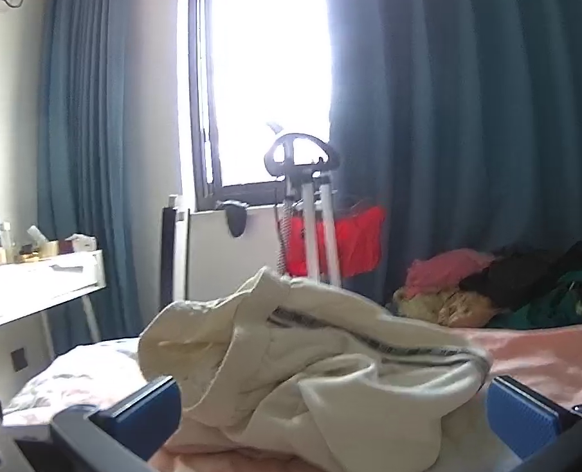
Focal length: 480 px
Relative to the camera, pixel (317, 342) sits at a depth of 1.8 feet.
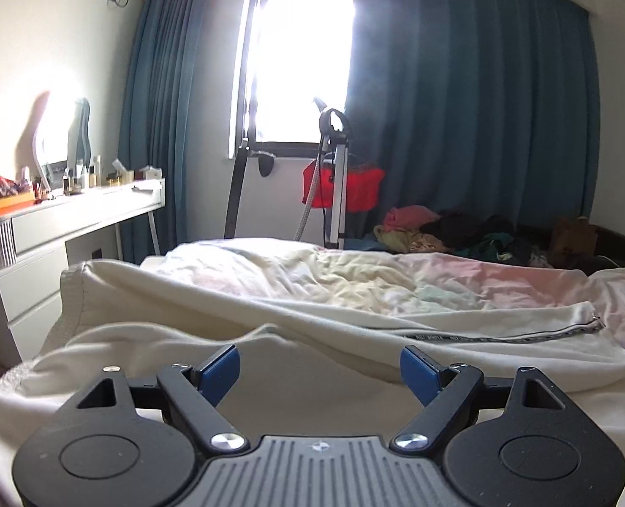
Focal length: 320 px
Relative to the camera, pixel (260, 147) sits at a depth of 6.2 feet.
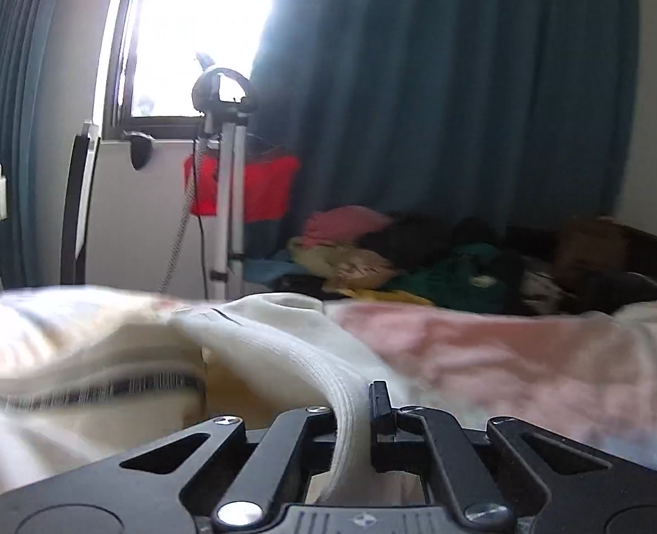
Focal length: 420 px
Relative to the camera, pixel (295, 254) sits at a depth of 4.6 feet.
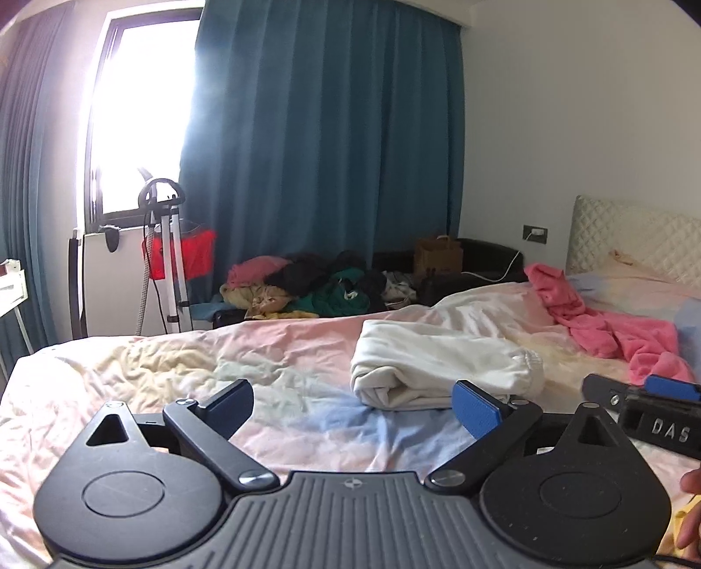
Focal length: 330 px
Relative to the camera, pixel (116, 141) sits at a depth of 4.5 feet.
